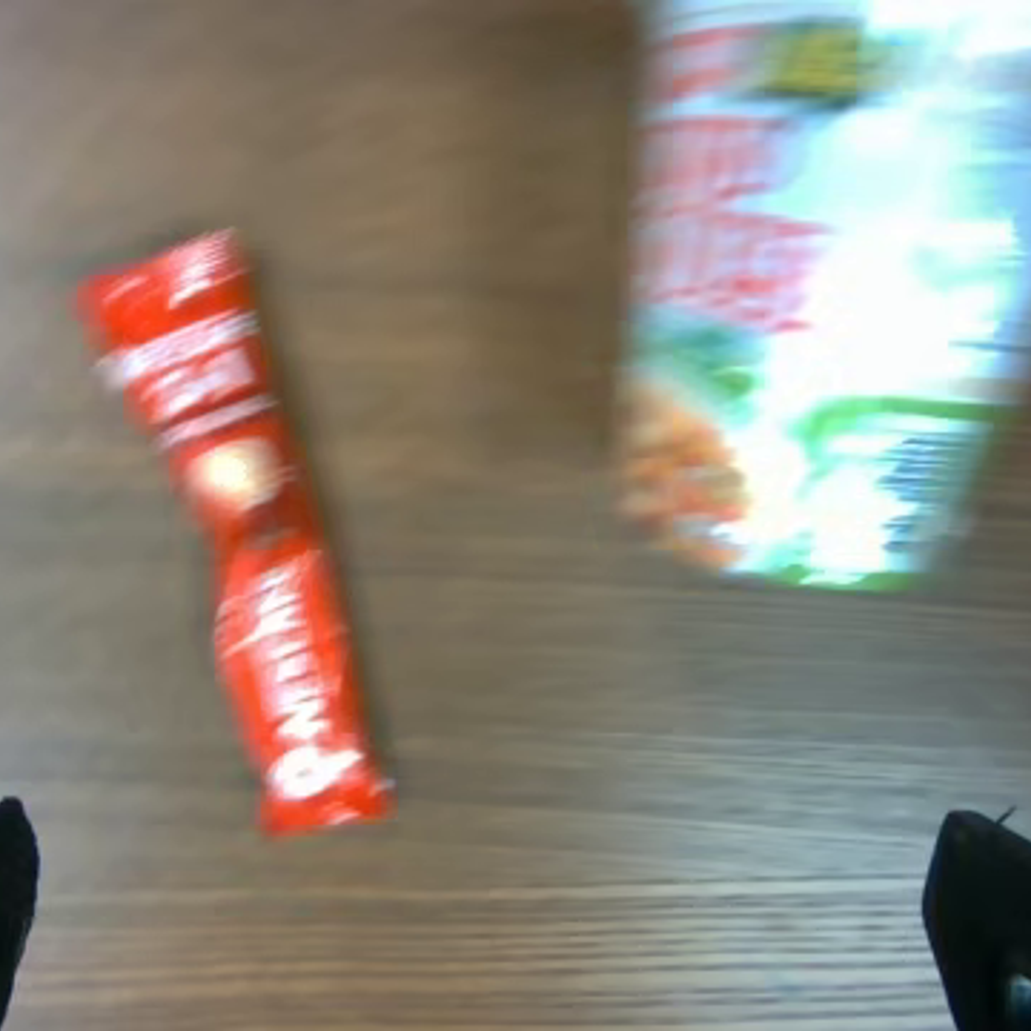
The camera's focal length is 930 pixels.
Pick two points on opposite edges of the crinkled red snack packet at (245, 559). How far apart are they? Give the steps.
Real size ≈ 15.6 cm
Edges: (156, 259), (326, 827)
Size in the image = √((326 − 156)² + (827 − 259)²) = 593 px
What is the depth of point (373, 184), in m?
0.221
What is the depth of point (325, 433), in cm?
23.4
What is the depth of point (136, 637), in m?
0.242
